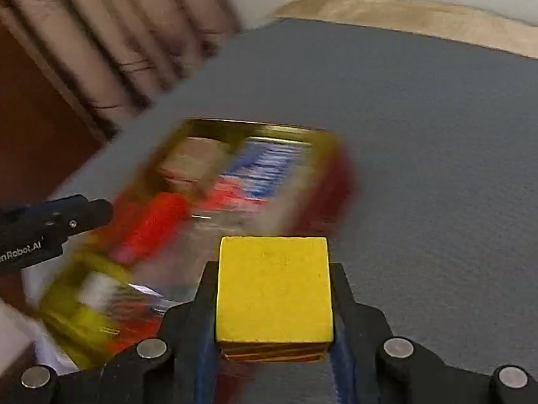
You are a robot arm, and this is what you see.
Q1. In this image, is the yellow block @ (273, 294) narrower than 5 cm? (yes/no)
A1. yes

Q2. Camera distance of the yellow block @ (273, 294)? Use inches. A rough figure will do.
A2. approximately 4 in

